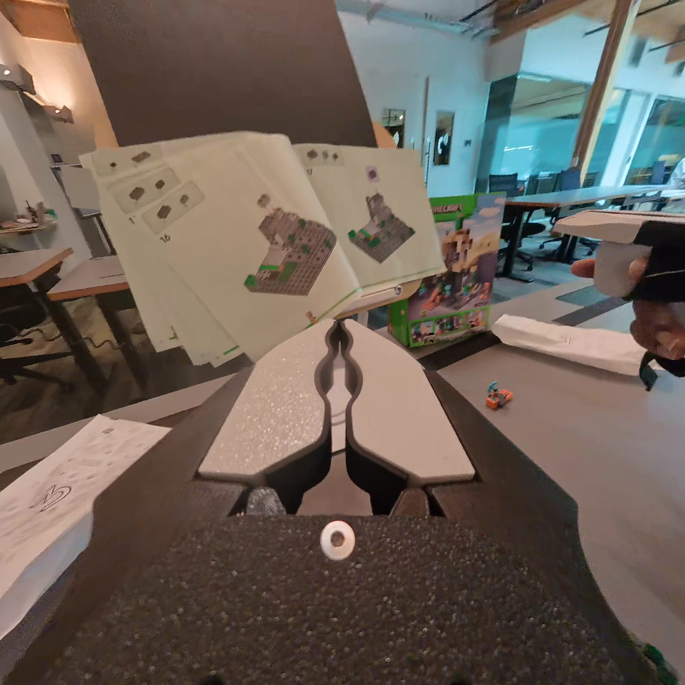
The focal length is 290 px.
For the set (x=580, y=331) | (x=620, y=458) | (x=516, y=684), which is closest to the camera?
(x=516, y=684)

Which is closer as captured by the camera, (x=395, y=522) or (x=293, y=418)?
(x=395, y=522)

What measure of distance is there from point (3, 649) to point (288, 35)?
0.620 m

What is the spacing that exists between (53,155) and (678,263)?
664.2cm

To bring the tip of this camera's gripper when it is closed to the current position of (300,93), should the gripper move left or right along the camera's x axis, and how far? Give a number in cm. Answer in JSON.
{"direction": "left", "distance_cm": 4.6}

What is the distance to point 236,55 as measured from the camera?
296 mm

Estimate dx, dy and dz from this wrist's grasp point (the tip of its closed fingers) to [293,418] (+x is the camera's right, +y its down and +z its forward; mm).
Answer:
(-12, 29, -67)

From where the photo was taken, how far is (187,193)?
0.835 feet

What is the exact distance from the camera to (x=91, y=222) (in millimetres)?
3806

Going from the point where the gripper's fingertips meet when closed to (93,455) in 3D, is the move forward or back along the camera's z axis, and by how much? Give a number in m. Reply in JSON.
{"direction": "forward", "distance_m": 0.206}

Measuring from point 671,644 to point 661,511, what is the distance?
0.122m

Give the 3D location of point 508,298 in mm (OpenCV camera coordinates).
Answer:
(1516, -406, 2629)

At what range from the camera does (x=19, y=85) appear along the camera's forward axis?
9.682 feet

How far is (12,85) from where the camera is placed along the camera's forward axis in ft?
10.364

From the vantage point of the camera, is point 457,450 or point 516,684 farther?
point 457,450

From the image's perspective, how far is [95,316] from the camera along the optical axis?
2764 millimetres

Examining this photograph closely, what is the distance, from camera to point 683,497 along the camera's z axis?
0.291 m

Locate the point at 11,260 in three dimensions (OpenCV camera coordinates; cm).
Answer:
(-160.9, -39.9, 139.9)

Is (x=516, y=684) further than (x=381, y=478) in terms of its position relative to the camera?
No

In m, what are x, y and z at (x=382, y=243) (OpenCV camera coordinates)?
(0.053, -0.129, 0.374)

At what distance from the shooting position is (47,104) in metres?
4.060

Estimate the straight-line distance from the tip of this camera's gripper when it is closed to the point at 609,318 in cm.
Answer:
89.5

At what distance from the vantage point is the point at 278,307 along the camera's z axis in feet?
0.869

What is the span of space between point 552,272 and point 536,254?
28.29 inches

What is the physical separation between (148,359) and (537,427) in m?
2.279

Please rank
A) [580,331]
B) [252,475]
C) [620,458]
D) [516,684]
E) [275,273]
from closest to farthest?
1. [516,684]
2. [252,475]
3. [275,273]
4. [620,458]
5. [580,331]
